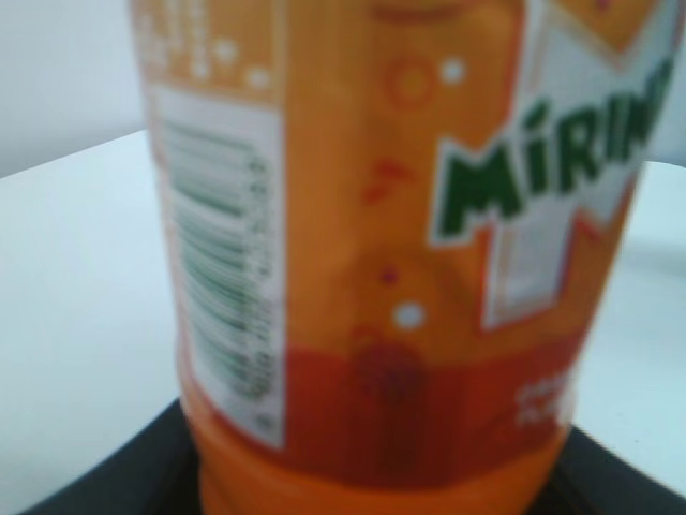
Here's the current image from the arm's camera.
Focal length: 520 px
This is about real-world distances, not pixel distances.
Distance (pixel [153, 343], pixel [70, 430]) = 5.6 cm
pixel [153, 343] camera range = 25.3 cm
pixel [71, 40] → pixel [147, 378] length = 39.0 cm
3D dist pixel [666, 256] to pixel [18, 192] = 41.1 cm
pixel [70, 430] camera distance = 20.4 cm
